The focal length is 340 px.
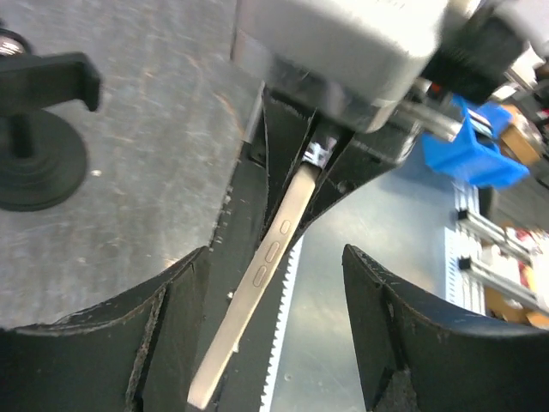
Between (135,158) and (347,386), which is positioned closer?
(135,158)

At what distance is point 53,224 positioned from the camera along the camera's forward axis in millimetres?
340

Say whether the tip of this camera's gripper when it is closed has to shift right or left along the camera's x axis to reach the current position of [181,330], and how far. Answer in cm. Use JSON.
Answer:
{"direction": "left", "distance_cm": 2.9}

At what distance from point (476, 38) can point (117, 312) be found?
137mm

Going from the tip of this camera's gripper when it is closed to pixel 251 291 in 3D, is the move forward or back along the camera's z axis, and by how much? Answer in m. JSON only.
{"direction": "forward", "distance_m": 0.022}

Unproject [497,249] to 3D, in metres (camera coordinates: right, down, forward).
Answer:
(0.503, 0.097, 0.767)

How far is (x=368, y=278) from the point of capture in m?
0.10

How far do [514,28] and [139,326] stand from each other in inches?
5.68

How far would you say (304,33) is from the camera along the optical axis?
0.07 meters

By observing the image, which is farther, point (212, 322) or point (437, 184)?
point (437, 184)

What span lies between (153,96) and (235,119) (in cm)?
11.7

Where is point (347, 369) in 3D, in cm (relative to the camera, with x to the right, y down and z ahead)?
(9.7, 23.0, 47.3)

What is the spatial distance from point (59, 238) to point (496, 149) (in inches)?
31.77

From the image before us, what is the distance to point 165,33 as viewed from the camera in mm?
478

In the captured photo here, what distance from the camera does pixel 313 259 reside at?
49.6 cm

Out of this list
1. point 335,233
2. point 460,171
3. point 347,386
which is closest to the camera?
point 347,386

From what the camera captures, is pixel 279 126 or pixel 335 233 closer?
pixel 279 126

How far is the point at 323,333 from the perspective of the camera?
1.540ft

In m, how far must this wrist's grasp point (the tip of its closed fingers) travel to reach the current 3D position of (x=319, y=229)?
0.38

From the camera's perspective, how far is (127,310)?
7.7 cm

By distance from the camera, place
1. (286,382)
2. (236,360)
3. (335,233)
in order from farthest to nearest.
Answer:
(335,233)
(286,382)
(236,360)

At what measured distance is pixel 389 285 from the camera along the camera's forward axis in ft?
0.31

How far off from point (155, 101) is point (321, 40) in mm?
421

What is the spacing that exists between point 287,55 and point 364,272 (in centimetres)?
6.9

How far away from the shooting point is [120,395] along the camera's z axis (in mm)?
69

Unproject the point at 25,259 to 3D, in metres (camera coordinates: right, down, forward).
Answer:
(-0.244, 0.050, 0.319)

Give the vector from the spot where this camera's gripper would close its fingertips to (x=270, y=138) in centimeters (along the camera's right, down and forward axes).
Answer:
(-0.2, -5.1, 0.8)
